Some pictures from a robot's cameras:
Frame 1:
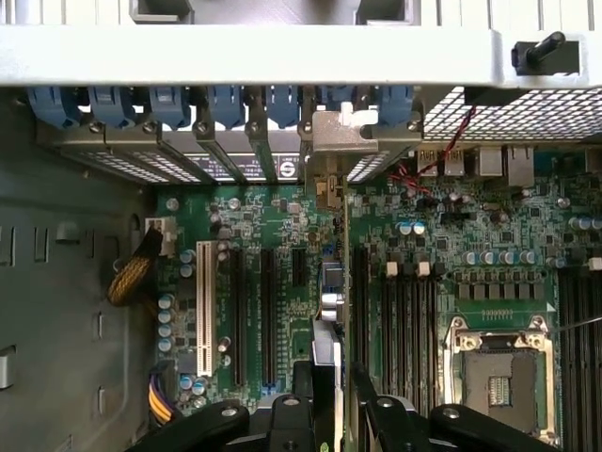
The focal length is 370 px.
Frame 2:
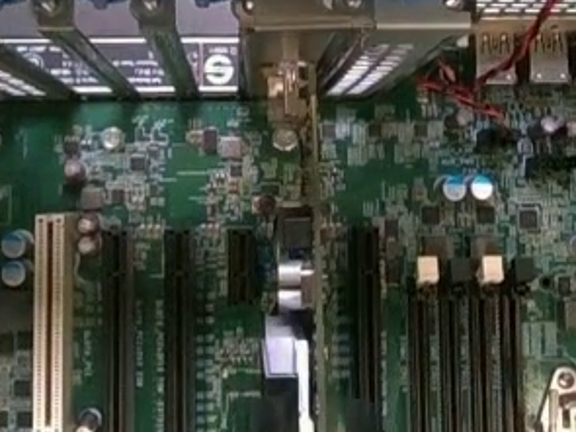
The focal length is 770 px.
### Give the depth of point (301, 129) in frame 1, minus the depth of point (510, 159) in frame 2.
-125 millimeters

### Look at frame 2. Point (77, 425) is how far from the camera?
256 millimeters

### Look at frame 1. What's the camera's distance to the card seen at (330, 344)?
143 millimeters

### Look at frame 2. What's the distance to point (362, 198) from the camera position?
264 millimeters

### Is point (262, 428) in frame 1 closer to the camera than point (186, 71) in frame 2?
yep

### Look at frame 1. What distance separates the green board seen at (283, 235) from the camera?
252 millimeters

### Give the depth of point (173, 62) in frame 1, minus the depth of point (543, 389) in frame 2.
-169 millimeters

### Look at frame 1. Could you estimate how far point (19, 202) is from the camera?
134 millimeters

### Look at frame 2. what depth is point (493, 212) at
267 millimeters

